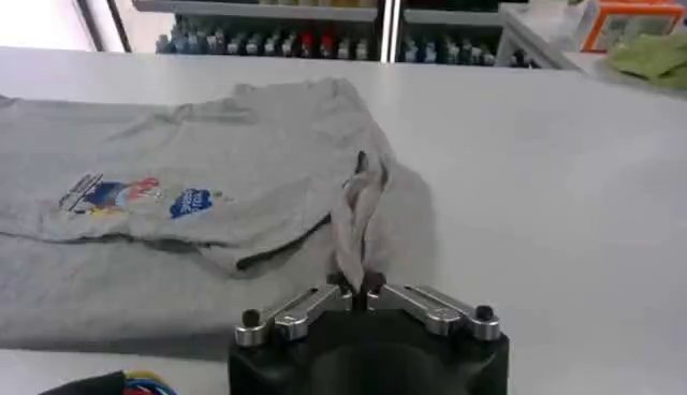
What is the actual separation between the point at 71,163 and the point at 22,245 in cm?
12.2

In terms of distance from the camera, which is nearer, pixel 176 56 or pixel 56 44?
pixel 176 56

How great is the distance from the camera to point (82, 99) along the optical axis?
498mm

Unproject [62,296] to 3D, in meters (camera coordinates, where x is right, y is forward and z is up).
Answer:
(-0.200, 0.247, -0.065)

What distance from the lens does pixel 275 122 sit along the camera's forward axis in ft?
1.49

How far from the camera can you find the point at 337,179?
357mm

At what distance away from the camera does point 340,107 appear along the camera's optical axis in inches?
18.94

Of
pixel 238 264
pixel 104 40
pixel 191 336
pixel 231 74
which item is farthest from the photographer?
pixel 104 40

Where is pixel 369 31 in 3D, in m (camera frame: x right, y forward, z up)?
(0.091, 1.441, 0.702)

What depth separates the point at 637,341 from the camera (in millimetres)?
242

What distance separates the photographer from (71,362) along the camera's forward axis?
8.56 inches

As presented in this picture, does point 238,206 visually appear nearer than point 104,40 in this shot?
Yes

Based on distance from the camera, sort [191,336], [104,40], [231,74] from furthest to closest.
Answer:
[104,40] > [231,74] > [191,336]

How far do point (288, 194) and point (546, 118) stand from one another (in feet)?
1.26

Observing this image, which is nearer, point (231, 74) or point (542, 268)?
point (542, 268)

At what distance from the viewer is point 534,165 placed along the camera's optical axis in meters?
0.40

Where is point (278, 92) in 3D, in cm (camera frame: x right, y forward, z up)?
(-10.1, 51.8, 16.2)

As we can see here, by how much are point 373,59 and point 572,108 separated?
974mm

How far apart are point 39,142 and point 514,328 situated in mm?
525

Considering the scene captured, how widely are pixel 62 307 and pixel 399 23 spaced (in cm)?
121.6

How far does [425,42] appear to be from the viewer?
144.5 cm

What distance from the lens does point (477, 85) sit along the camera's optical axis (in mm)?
574

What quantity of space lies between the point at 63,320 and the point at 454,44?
1.47m
